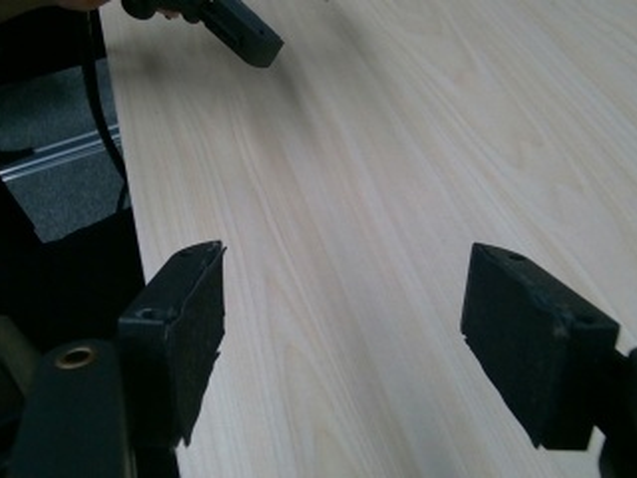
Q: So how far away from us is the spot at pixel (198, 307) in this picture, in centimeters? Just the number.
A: 7.9
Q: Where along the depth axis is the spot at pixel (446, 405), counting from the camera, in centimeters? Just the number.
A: 20.8
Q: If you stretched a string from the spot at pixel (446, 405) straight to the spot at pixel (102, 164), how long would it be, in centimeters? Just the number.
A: 111.2
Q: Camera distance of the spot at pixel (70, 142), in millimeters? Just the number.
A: 1115
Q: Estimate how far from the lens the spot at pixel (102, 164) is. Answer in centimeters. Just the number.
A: 109.1
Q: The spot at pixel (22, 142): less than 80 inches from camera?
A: yep
